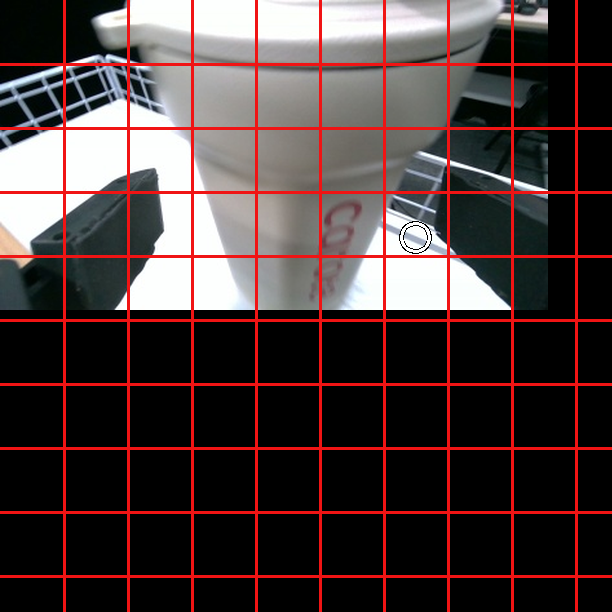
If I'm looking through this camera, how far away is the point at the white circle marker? 176 millimetres from the camera.
